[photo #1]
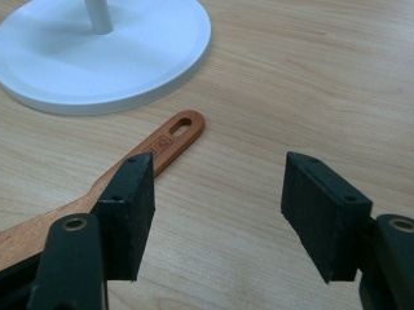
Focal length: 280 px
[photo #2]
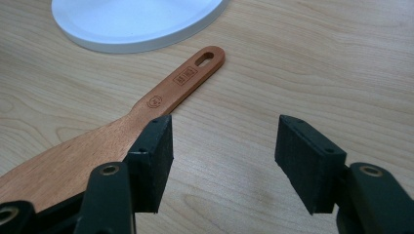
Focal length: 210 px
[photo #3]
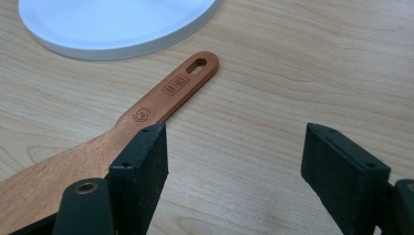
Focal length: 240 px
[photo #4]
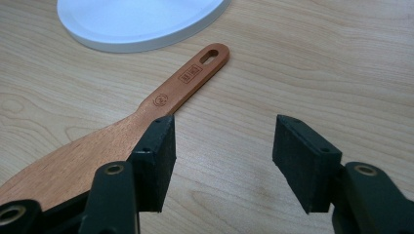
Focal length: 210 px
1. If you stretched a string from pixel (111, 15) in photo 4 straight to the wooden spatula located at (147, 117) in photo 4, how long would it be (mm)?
about 137mm
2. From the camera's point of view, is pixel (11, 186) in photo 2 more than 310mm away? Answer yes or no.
no
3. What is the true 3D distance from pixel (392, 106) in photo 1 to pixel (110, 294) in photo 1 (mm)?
about 244mm
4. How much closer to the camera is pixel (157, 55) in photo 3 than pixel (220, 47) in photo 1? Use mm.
61mm
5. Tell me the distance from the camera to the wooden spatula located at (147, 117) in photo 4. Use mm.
about 160mm
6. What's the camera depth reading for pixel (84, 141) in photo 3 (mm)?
about 169mm
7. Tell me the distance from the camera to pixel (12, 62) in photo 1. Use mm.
about 236mm
